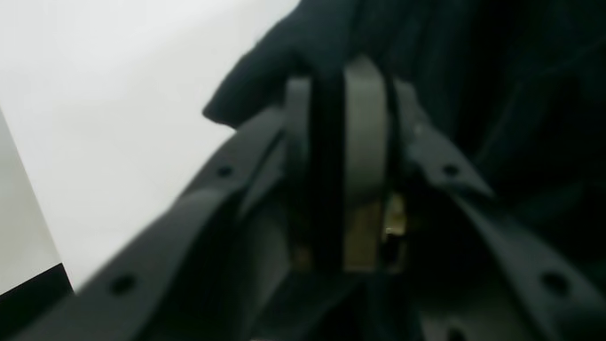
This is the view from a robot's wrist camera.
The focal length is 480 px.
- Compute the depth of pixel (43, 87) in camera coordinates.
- around 14.3 inches
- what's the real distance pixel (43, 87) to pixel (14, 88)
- around 1.5 inches
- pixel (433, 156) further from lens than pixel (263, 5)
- no
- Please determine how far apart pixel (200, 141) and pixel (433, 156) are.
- around 8.8 inches
